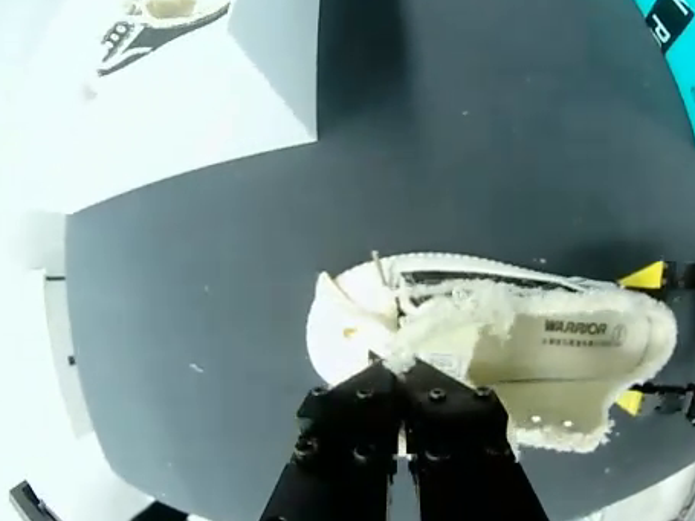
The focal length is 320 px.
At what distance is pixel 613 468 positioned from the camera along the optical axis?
18.1 centimetres

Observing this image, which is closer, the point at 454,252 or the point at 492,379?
the point at 492,379

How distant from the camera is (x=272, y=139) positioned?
0.228 metres

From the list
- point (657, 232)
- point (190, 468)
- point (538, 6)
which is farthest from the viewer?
point (190, 468)

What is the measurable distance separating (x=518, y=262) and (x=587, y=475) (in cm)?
22.6

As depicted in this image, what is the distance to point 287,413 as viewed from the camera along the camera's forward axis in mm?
246

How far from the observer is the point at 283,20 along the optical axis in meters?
0.158

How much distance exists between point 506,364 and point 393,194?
146 mm

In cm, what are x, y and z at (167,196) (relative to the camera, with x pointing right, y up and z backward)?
(-17.8, 5.9, -27.5)

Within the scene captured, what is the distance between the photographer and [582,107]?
19.9 centimetres

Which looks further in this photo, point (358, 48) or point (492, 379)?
point (358, 48)

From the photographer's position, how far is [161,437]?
0.922ft

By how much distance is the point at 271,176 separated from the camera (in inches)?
9.93

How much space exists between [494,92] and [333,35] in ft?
0.507

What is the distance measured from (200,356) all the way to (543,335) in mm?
280

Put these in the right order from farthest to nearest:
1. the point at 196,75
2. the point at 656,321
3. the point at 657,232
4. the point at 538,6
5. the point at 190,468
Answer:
1. the point at 190,468
2. the point at 538,6
3. the point at 657,232
4. the point at 656,321
5. the point at 196,75

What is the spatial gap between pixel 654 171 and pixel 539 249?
0.489ft

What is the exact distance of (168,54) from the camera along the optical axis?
0.365 ft

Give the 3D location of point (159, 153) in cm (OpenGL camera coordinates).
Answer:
(-15.2, 8.0, -21.5)

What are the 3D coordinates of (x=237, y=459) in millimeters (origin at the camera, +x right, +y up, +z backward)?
(-114, -191, -258)

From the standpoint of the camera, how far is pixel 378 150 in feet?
0.773

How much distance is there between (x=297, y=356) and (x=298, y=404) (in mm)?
41

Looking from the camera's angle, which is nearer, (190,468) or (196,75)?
(196,75)
